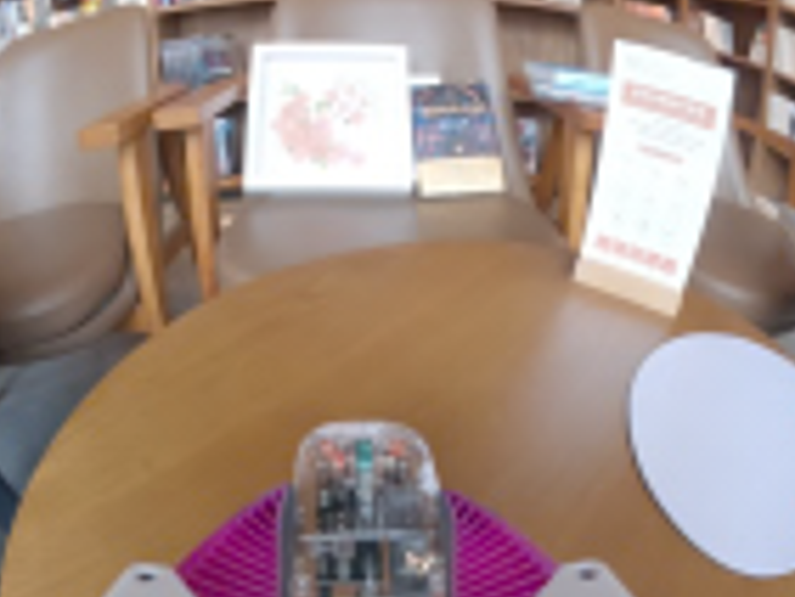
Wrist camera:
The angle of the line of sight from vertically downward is 56 deg.
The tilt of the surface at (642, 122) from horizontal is 89 deg.
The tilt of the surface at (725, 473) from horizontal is 0 deg.
